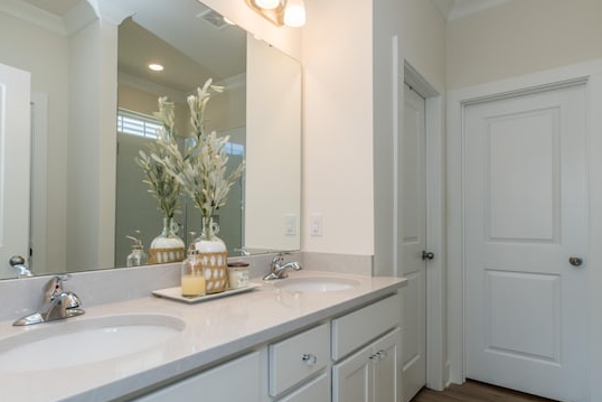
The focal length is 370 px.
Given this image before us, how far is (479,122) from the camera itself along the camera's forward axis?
258cm

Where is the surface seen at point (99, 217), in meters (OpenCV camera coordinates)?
(-0.63, 0.05, 1.13)

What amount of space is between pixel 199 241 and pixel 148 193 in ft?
0.81

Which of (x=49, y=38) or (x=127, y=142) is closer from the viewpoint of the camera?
(x=49, y=38)

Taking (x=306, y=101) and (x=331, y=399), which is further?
(x=306, y=101)

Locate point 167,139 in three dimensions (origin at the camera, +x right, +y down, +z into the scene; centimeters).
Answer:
(-48, -22, 133)

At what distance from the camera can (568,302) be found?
7.27ft

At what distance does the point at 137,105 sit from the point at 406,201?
1.56 m

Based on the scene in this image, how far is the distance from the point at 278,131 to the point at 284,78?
282mm

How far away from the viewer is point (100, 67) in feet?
3.78

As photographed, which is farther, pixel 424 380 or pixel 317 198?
pixel 424 380

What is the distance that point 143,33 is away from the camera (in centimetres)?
132

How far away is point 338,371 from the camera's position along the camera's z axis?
1114 millimetres

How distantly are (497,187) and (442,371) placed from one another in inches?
50.2

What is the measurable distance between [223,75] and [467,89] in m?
1.78

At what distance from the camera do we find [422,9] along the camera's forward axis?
229 centimetres

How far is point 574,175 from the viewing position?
224 centimetres

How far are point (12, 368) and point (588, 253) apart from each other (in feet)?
8.80

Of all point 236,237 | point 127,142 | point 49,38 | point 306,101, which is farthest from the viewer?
point 306,101

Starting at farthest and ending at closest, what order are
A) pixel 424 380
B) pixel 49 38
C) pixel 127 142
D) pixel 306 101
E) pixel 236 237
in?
pixel 424 380 > pixel 306 101 > pixel 236 237 > pixel 127 142 > pixel 49 38

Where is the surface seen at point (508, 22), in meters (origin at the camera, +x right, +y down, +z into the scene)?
(1.36, -1.17, 2.46)

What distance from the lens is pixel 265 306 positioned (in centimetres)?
106

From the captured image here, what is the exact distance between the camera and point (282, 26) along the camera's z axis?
1.89m
